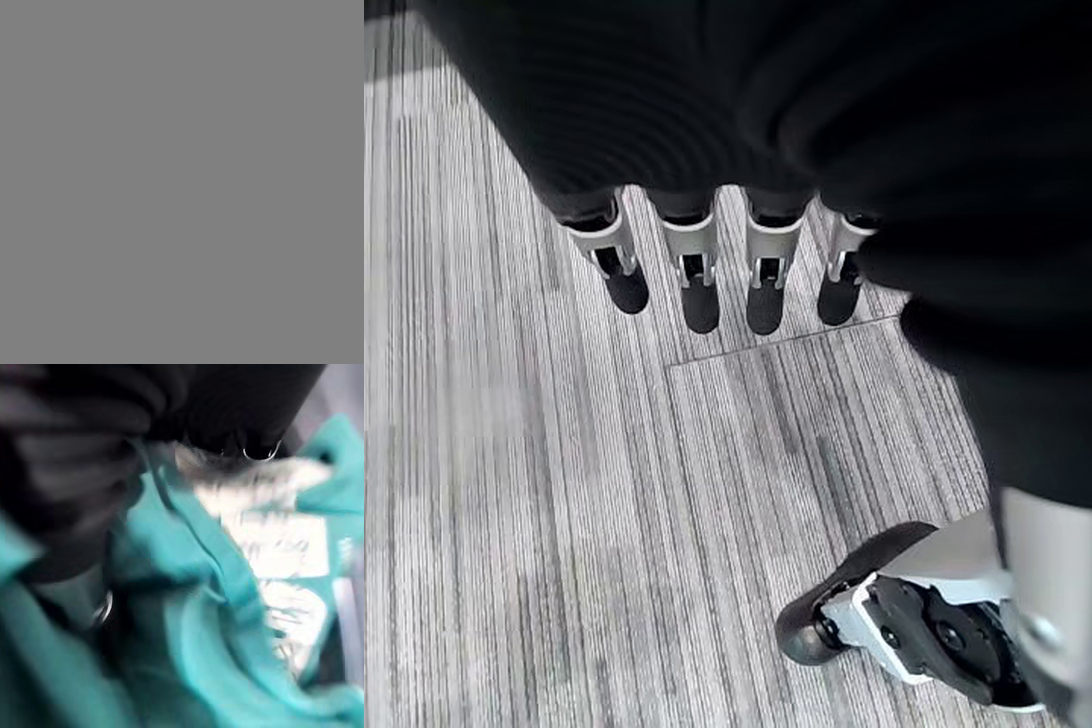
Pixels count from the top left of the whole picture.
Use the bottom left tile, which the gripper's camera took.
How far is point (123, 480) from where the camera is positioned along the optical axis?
0.075 metres

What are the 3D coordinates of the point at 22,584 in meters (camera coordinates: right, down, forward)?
(-0.043, 0.011, 0.066)

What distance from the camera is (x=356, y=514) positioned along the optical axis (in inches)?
4.89

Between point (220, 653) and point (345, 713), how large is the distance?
0.072 metres

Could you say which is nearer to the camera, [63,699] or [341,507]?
[63,699]

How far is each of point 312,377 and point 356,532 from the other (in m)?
0.085

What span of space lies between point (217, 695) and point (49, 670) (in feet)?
0.176

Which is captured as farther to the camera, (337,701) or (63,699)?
(337,701)

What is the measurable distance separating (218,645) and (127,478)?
6.1 centimetres

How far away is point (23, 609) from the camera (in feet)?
0.228

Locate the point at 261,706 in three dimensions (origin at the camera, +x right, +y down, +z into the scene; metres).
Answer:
(0.028, 0.058, 0.083)

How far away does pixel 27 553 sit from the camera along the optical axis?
64mm

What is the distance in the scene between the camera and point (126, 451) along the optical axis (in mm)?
70

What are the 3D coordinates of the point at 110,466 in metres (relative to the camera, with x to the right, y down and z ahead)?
(-0.019, -0.022, 0.067)

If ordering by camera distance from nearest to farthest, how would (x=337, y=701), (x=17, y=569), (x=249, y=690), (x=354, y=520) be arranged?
(x=17, y=569) → (x=249, y=690) → (x=337, y=701) → (x=354, y=520)

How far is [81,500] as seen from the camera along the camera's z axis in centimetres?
7.0

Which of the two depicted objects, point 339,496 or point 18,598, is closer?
point 18,598

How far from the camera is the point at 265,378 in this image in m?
0.082

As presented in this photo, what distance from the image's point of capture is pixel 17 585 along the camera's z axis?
65 millimetres

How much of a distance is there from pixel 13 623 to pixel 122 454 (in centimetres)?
5.7

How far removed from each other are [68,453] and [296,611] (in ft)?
0.334

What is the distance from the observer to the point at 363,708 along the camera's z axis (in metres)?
0.108

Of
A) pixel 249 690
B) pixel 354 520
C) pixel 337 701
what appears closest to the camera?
pixel 249 690
